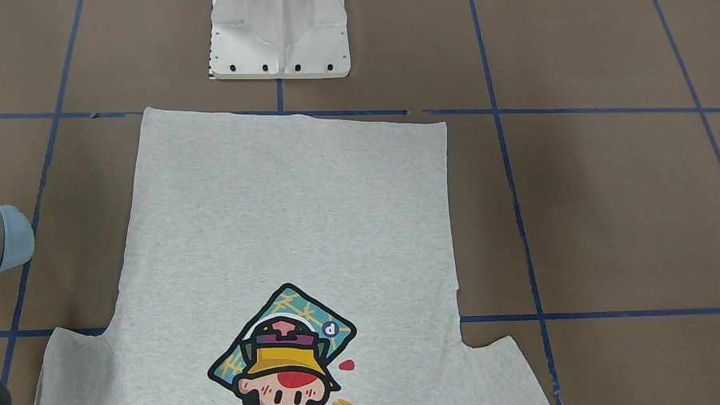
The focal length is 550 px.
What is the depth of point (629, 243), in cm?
92.0
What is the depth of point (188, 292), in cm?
84.4
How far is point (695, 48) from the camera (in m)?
1.118
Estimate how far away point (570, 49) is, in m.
1.102
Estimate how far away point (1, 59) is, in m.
1.020
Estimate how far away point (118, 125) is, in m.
0.972
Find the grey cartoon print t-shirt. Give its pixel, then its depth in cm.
(283, 349), 81.5 cm
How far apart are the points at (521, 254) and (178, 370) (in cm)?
57.3
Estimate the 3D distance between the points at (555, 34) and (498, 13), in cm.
12.3
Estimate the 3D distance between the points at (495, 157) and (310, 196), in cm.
34.0
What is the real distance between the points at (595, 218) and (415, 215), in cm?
30.9
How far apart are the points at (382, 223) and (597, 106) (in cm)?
49.7
